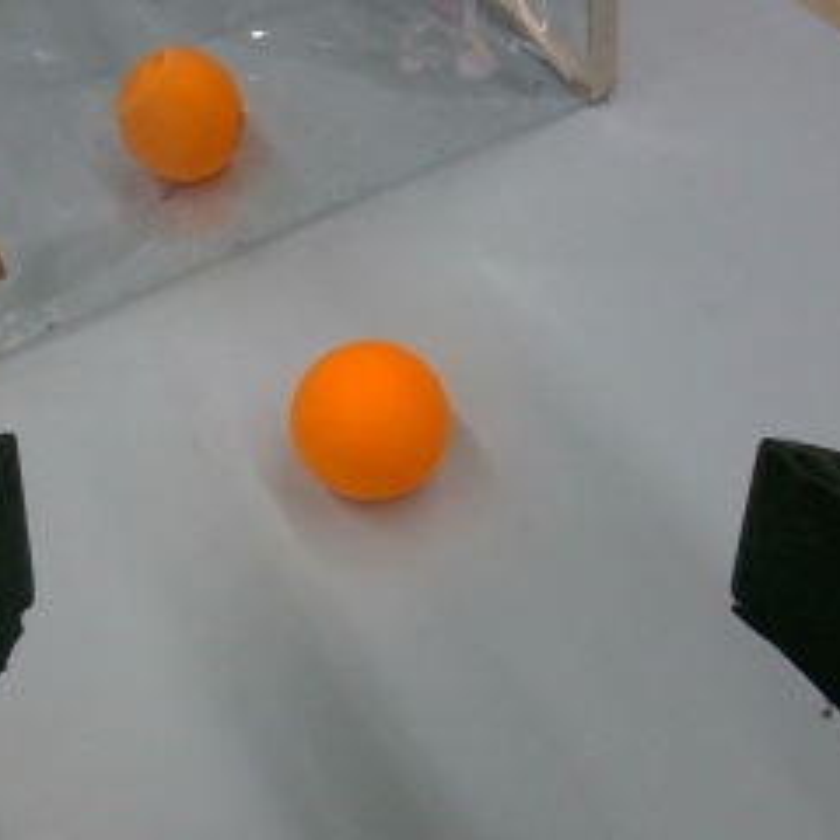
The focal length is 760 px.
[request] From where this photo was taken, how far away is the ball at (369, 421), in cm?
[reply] Somewhere near 17.7 cm.
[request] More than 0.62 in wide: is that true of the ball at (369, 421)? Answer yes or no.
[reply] Yes.
